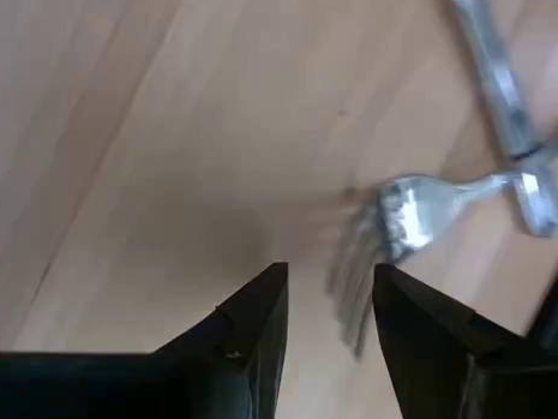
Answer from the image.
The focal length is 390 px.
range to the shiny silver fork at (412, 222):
12 centimetres
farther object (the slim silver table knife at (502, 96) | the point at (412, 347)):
the slim silver table knife at (502, 96)
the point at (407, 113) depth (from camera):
12 centimetres
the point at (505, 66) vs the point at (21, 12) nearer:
the point at (21, 12)
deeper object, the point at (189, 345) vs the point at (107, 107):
the point at (107, 107)
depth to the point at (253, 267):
11 centimetres
